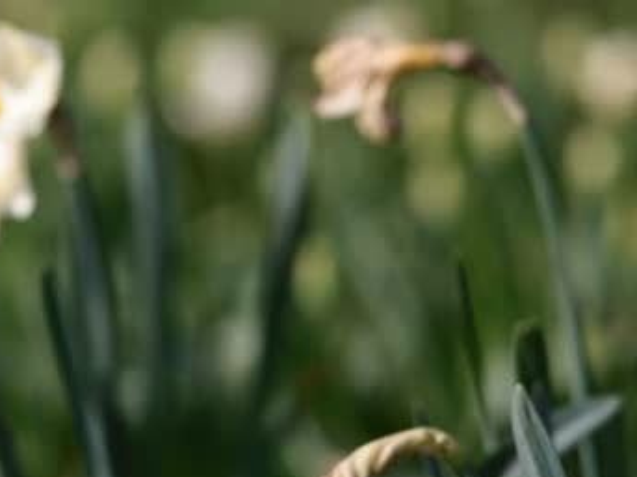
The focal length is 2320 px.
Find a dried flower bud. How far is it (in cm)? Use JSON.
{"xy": [379, 71], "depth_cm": 77.5}
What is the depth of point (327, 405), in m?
1.073
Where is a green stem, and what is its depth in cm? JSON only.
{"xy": [569, 335], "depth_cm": 78.1}
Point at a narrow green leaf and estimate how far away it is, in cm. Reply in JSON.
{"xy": [151, 258], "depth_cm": 91.5}
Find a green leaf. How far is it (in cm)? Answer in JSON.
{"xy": [561, 438], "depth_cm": 73.6}
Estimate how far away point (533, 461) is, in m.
0.654
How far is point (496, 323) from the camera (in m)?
1.078
